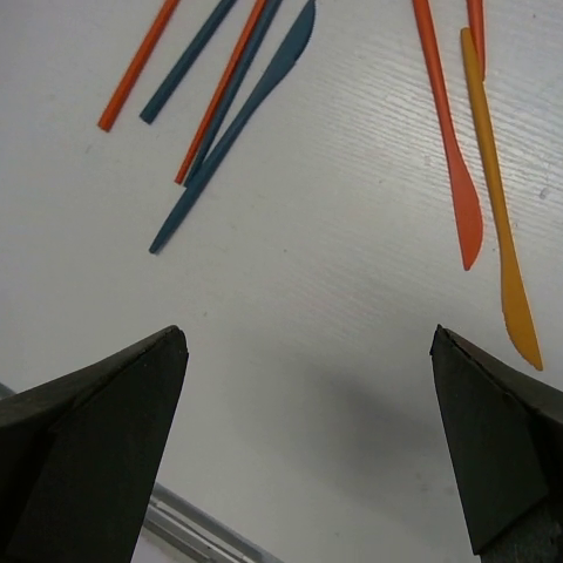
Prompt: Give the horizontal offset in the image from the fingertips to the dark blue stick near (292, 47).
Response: 16 millimeters left

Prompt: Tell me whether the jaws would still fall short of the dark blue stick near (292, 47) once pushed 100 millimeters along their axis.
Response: yes

